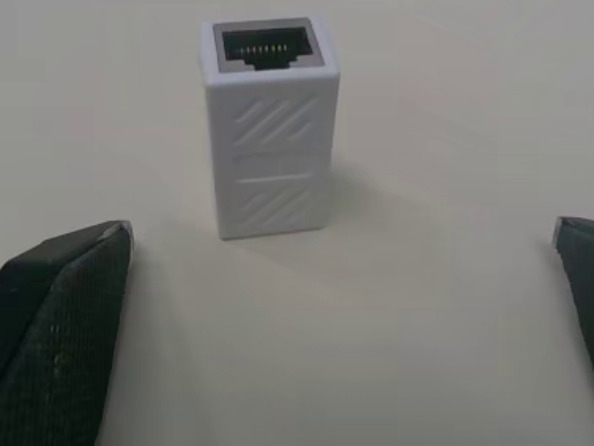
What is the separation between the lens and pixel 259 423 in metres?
0.090

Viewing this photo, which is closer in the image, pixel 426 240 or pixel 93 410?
pixel 93 410

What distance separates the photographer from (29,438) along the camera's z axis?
0.064 metres

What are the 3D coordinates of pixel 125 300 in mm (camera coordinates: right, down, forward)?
(-28, 12, 102)

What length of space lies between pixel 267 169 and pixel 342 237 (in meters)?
0.021

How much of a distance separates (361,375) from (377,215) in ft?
0.102

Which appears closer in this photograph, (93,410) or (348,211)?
(93,410)

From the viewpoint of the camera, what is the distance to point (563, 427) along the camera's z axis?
0.090 metres

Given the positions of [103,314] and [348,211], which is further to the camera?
[348,211]

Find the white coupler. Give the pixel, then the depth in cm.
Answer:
[268,126], 9.2 cm

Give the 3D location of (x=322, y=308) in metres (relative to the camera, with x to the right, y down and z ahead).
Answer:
(0.004, 0.014, 0.102)

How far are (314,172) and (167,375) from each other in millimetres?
38

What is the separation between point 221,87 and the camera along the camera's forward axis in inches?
3.37

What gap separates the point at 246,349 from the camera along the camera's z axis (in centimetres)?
9.7

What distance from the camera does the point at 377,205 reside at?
0.376ft

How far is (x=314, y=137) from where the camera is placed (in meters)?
0.095

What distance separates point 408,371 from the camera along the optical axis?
0.312 feet

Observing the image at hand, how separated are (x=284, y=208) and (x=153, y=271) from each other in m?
0.024
